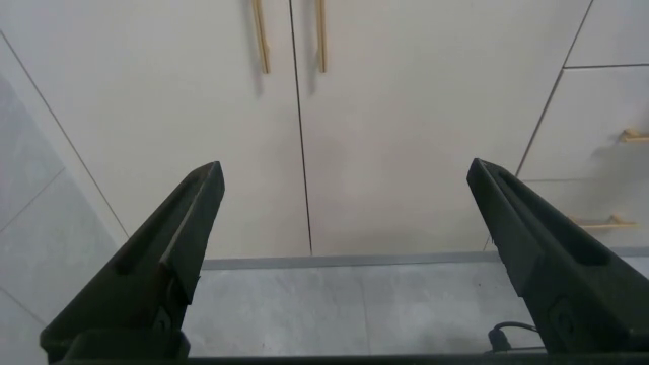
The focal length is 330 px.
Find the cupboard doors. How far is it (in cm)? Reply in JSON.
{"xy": [406, 133], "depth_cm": 56.9}
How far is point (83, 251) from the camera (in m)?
0.647
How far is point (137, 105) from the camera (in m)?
0.523
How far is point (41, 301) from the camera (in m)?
0.557
